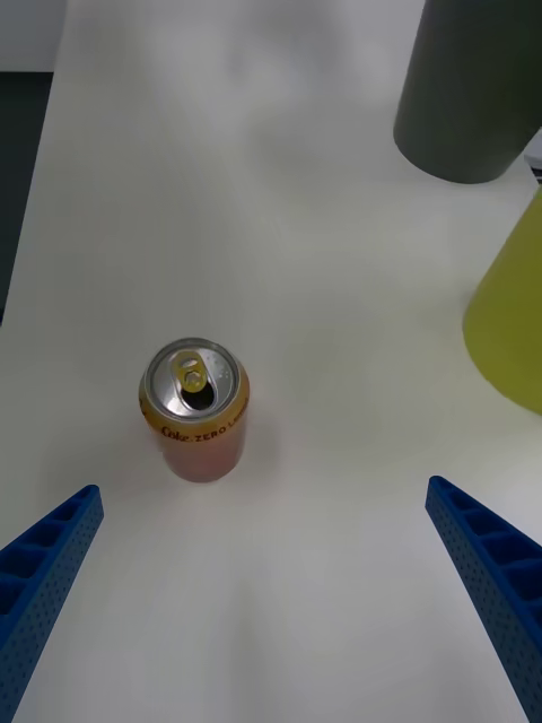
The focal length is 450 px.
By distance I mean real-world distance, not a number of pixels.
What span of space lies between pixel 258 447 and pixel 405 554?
0.142 metres

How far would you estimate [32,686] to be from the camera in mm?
274

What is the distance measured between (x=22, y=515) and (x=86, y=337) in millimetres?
158

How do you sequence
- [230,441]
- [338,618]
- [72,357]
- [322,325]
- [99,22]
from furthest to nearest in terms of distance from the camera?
[99,22]
[322,325]
[72,357]
[338,618]
[230,441]

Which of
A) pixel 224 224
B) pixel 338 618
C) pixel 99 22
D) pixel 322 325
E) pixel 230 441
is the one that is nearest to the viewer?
pixel 230 441

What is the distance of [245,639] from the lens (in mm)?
303

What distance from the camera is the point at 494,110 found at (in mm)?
469

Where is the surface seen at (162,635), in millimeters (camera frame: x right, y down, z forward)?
(-70, 182, 296)

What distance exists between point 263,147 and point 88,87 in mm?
252

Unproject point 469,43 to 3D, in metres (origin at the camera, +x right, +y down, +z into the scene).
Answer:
(0.200, -0.317, 0.432)

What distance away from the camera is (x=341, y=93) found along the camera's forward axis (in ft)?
2.096

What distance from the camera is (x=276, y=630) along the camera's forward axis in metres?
0.308

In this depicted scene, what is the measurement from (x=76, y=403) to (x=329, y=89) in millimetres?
568

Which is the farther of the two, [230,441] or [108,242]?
[108,242]

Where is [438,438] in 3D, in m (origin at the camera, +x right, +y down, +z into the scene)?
(0.153, 0.066, 0.394)

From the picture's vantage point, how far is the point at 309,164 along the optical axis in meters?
0.553

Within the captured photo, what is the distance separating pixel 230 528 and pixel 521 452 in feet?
0.872

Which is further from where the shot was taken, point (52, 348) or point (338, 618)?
point (52, 348)

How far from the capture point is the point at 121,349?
0.398m

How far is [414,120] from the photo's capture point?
1.765ft

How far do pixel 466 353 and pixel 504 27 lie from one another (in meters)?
0.300

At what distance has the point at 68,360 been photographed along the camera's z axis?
387mm
